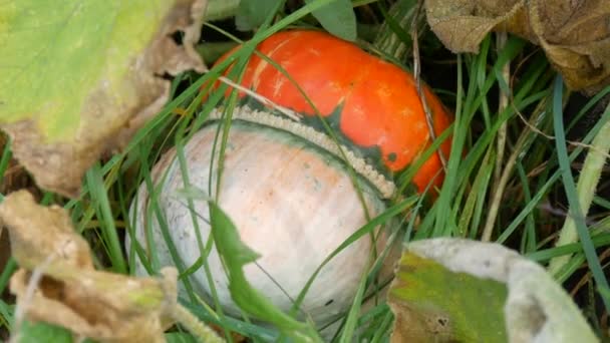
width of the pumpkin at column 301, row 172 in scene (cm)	19.0
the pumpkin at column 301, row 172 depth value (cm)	88.0
